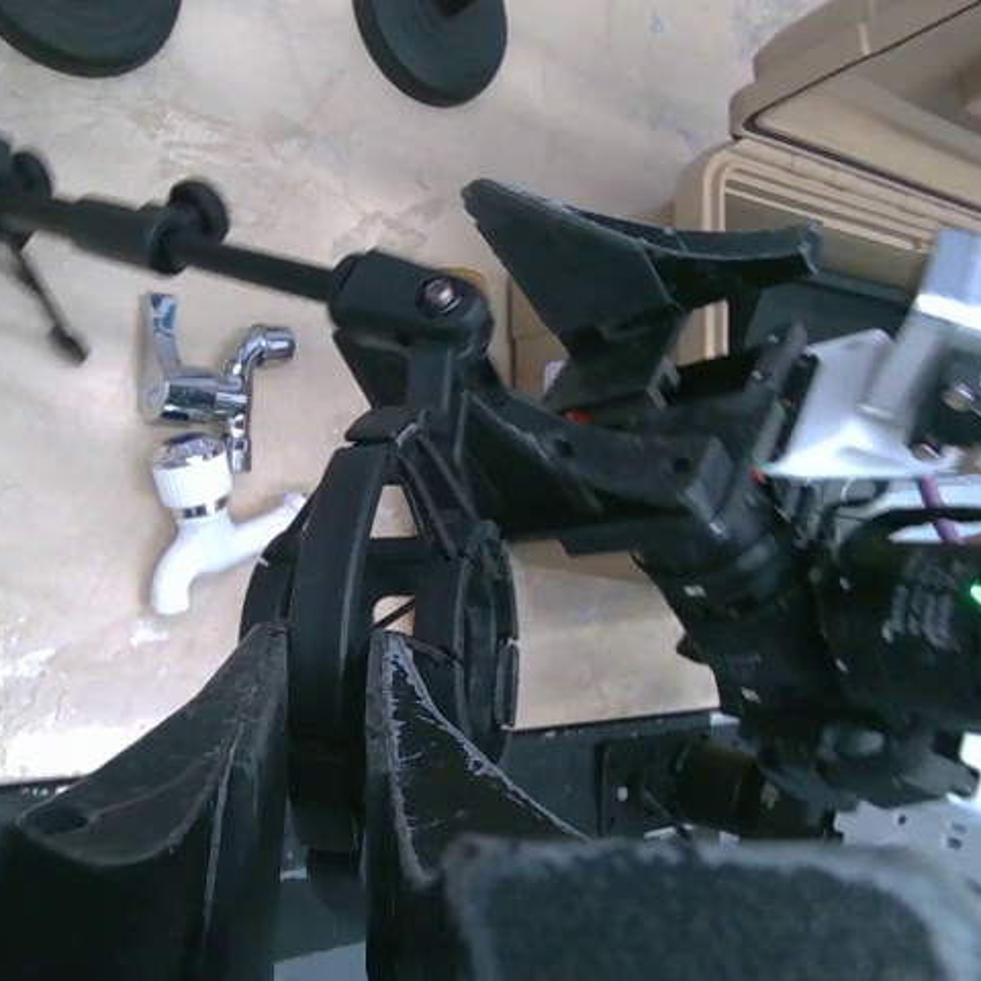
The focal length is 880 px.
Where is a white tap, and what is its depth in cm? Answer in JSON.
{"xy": [217, 542], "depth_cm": 44.8}
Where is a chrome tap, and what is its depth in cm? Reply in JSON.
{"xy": [201, 397], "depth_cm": 44.1}
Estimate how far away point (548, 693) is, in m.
0.607
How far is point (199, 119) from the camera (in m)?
0.464
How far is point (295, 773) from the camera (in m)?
0.129
